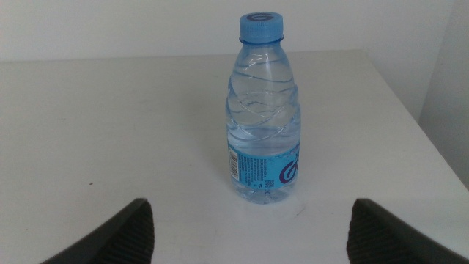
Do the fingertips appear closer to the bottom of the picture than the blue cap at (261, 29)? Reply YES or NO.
YES
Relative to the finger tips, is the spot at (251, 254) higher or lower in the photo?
lower
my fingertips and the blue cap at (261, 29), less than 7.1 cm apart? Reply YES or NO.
NO
